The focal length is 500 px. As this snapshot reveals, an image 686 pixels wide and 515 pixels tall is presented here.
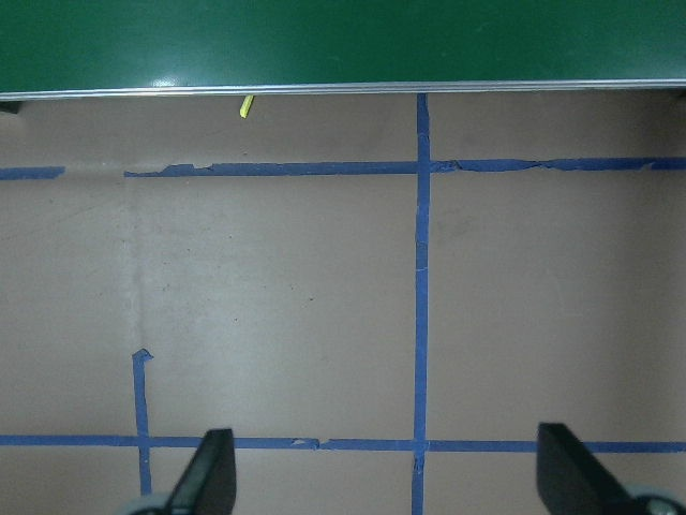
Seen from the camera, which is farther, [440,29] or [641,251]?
[641,251]

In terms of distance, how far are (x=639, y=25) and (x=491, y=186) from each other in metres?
0.147

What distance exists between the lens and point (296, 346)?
1.426 ft

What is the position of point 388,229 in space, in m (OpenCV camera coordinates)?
(0.035, -0.023, 0.418)

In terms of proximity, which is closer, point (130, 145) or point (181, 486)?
point (181, 486)

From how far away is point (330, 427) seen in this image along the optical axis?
44.2cm

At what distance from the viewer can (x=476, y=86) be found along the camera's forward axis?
32.8 centimetres

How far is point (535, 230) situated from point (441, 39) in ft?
0.578

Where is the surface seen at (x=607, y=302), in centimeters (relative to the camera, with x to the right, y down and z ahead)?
(21.9, 3.8, 41.7)

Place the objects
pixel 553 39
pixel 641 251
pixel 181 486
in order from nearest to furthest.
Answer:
pixel 181 486, pixel 553 39, pixel 641 251

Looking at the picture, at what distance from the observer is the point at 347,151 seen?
0.412 m

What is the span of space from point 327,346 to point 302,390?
0.151ft

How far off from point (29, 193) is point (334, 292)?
0.278 metres

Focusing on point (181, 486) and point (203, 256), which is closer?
point (181, 486)

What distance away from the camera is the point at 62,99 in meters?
0.345

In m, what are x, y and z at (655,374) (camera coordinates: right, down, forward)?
(0.264, 0.101, 0.423)

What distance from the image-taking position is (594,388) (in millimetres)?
427

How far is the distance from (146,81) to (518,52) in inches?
9.88

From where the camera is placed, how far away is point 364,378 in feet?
1.428

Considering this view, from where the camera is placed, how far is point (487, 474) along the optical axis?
441 millimetres

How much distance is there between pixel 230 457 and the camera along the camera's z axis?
14.2 centimetres

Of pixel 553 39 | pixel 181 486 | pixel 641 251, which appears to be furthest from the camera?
pixel 641 251

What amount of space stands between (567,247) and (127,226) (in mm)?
375
